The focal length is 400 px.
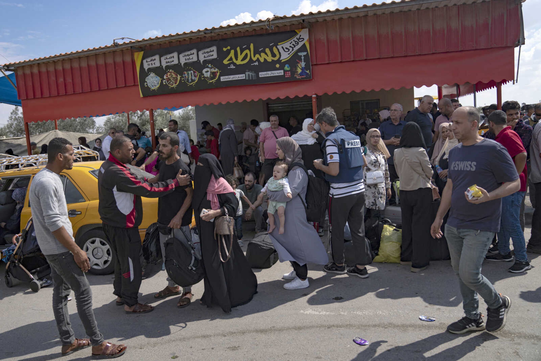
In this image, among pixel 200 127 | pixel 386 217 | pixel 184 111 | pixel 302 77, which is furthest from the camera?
pixel 184 111

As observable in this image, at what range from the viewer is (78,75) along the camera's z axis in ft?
34.9

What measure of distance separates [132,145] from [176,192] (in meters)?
0.70

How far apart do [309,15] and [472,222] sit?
6.11 m

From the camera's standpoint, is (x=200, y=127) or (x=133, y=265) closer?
(x=133, y=265)

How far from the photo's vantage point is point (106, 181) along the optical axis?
14.0 ft

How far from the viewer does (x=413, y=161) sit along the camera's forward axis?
5.06 m

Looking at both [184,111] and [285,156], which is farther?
[184,111]

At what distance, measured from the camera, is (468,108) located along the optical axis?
3.35 m

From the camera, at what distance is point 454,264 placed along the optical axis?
3514 millimetres

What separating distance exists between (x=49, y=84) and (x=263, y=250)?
8.83 metres

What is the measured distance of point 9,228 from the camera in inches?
243

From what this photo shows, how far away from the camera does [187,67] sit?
31.2ft

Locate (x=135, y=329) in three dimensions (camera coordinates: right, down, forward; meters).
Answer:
(-1.38, 1.52, 4.09)

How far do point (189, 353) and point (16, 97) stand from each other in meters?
12.3

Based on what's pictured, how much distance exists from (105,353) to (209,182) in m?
1.90

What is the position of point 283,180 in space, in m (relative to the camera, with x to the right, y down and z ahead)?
(0.16, 0.00, 4.77)

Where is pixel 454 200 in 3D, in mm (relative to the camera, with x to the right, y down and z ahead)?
(1571, 168, 3400)

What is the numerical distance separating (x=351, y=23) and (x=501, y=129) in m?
4.70

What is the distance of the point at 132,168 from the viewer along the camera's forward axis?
4.57 metres

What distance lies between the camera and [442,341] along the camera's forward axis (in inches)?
134

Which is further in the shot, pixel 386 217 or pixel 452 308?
pixel 386 217

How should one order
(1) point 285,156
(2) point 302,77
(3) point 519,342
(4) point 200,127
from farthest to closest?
(4) point 200,127 → (2) point 302,77 → (1) point 285,156 → (3) point 519,342
